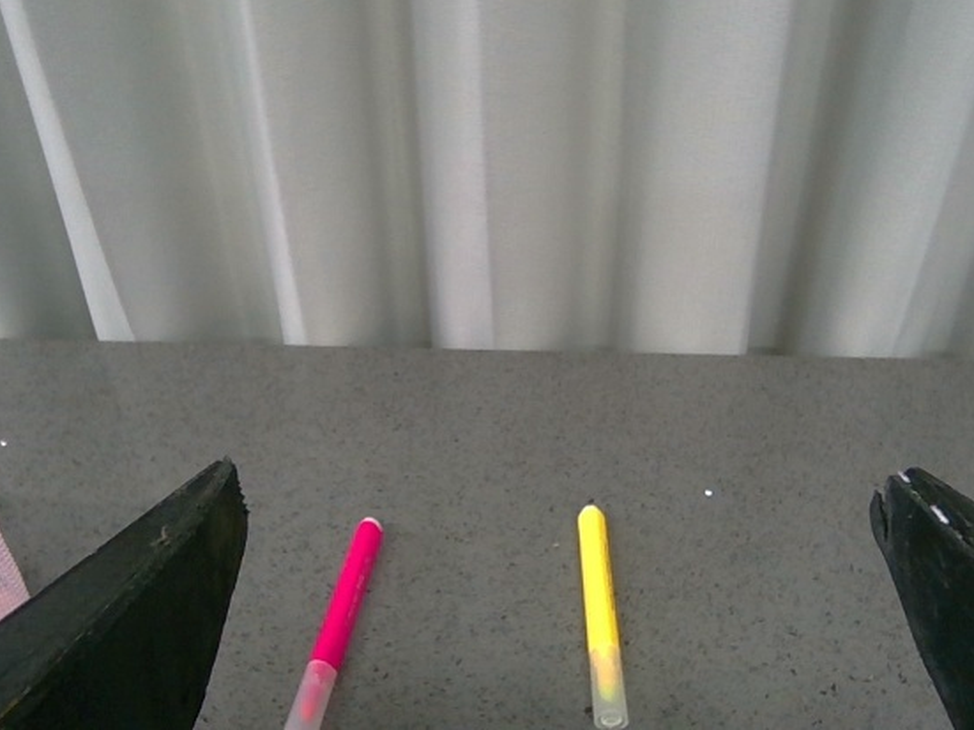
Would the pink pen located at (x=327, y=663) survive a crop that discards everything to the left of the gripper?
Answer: no
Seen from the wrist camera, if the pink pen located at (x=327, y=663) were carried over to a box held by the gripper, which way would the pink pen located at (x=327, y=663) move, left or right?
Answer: right
